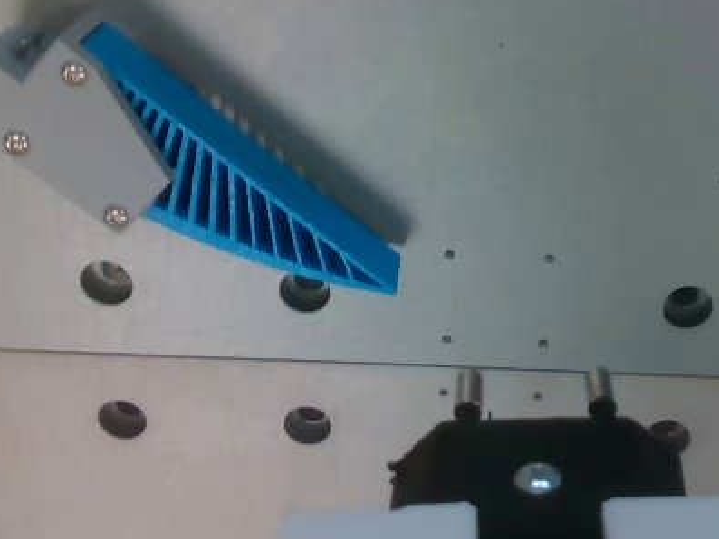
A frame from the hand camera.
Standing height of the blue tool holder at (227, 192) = 34 millimetres
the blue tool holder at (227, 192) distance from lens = 356 millimetres
